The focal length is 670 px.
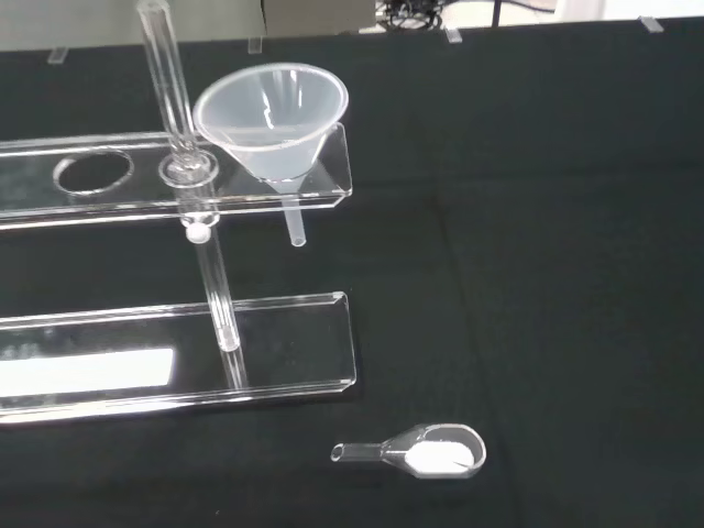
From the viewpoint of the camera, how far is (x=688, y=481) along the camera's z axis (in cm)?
46.5

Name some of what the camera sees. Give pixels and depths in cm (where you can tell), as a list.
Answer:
- funnel (273, 119): 42.3 cm
- small clear scoop (424, 452)

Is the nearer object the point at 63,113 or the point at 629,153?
the point at 629,153

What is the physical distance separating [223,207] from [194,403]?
7.28 inches

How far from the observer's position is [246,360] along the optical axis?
1.760ft

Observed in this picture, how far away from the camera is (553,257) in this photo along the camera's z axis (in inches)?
24.39

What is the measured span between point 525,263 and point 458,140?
0.656 ft

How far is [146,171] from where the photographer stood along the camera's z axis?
0.412 m

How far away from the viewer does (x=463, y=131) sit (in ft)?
2.511

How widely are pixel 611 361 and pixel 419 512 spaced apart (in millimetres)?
202

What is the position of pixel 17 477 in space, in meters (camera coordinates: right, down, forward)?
(-0.234, 0.147, 0.468)

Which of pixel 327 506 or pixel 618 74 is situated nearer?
pixel 327 506

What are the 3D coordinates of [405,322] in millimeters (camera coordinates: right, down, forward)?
(42, 49, 565)

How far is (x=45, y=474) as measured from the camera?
470 mm

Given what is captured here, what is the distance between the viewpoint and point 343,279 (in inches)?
23.67

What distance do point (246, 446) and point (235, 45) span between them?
1.993 ft

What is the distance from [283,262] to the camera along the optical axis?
0.617 m

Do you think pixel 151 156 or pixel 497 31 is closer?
pixel 151 156
